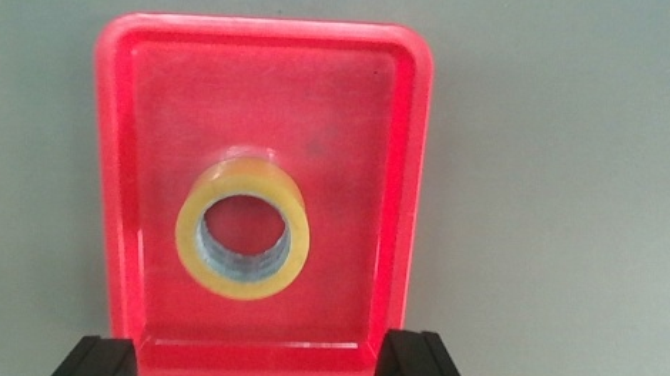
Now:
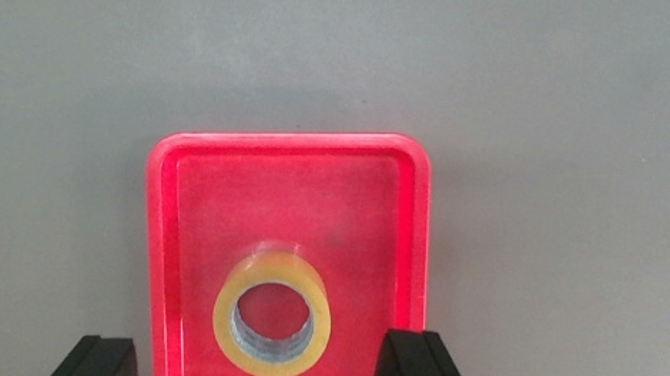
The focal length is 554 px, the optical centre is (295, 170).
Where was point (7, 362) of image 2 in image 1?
out of view
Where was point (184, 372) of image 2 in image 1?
[144, 288]
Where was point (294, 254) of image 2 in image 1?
[269, 162]
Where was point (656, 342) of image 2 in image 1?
[652, 267]
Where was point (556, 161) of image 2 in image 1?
[575, 67]
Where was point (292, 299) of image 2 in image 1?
[266, 212]
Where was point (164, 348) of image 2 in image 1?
[120, 263]
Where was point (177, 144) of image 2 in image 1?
[133, 27]
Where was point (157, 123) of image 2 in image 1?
[108, 0]
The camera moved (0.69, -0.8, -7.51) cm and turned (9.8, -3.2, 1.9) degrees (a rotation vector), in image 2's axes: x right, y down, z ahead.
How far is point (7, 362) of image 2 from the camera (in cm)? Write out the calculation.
In image 1: out of view, so can't triangulate
Depth by eye ≈ 57.1 cm
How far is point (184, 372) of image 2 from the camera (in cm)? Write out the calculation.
In image 1: (144, 288)
Lens distortion: small
Without the rotation = (144, 288) rotated by (-9.8, 3.2, -1.9) degrees = (175, 394)
Disparity in y = 394 − 372 = 22 px
Pixels from centre = 394 − 170 = 224 px
Depth = (focal length × move down − pixels from centre × move ahead) / disparity = (554 × (-0.8) − 224 × (-7.51)) / 22 = (-443.2 − (-1682.24)) / 22 = 1239.04 / 22 = 56.3 cm
